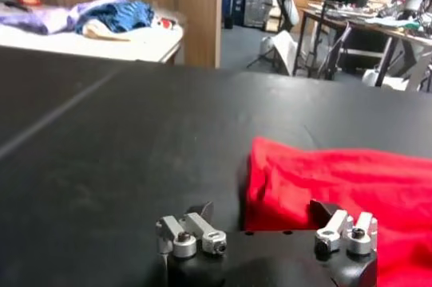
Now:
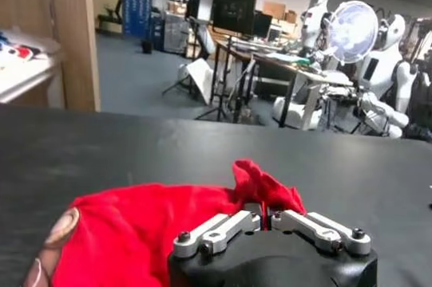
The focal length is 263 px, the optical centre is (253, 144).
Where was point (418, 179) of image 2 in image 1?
out of view
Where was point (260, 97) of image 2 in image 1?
[345, 71]
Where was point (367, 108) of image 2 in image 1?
out of view
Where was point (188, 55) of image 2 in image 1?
[268, 29]
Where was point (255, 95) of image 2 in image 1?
[339, 68]
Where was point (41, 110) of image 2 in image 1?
[202, 70]
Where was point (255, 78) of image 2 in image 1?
[340, 50]
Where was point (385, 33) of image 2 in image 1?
out of view
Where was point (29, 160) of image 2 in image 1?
[219, 109]
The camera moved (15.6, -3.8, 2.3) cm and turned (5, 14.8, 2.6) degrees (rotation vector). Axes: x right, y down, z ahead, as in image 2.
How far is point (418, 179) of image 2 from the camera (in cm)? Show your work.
Same point in image 1: out of view, so can't triangulate
Depth by eye ≈ 57.7 cm
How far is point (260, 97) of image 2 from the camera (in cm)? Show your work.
Same point in image 1: (345, 71)
Lens distortion: small
Corrected for the turn = (345, 71) rotated by (-5, -14.8, -2.6) degrees = (270, 96)
Shift in x = 270 − 260 = 10 px
Pixels from centre = 270 − 253 = 17 px
Depth = (focal length × move right − pixels from centre × move ahead) ÷ shift = (263 × 15.6 − 17 × 2.3) ÷ 10 = (4102.8 − 39.1) ÷ 10 = 4063.7 ÷ 10 = 406.4 cm
